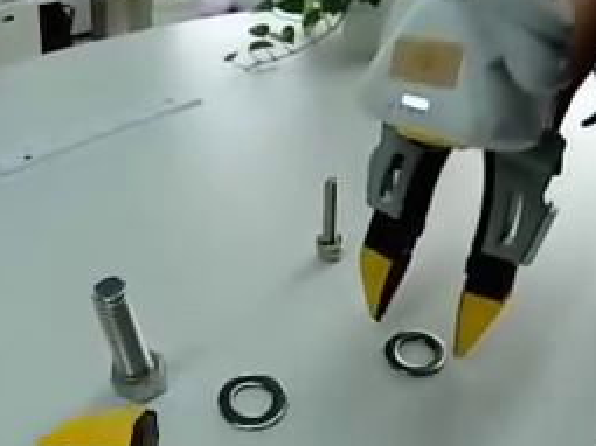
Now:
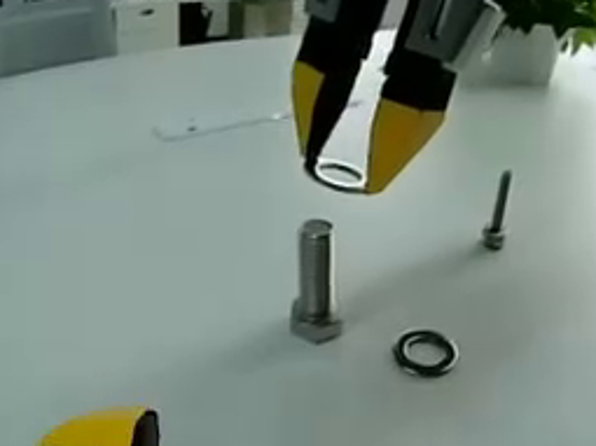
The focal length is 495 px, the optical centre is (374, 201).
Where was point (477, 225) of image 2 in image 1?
[313, 239]
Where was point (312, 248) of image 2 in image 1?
[108, 312]
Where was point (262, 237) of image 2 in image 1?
[88, 280]
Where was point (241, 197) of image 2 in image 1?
[70, 235]
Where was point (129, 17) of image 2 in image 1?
out of view
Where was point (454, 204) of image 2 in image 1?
[290, 212]
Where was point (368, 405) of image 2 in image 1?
out of view
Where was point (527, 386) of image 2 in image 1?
[368, 426]
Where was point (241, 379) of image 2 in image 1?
out of view
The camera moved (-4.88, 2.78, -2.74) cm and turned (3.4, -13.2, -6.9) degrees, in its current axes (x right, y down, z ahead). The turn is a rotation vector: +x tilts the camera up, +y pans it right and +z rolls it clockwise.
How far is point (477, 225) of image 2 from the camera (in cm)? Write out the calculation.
Match in image 1: (313, 239)
Lens distortion: small
Without the rotation = (313, 239) rotated by (-3.4, 13.2, 6.9) degrees = (421, 268)
Disparity in x = 421 - 477 = -56 px
Pixels from centre = 421 - 374 = 47 px
Depth = (focal length * move right - pixels from centre * move ahead) / disparity = (495 * (-4.88) - 47 * (-2.74)) / (-56) = (-2415.6 - (-128.78)) / (-56) = -2286.82 / (-56) = 40.8 cm
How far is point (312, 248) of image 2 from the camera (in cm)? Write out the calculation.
Match in image 1: (108, 312)
Lens distortion: too large to triangulate
Depth by eye: about 25.0 cm
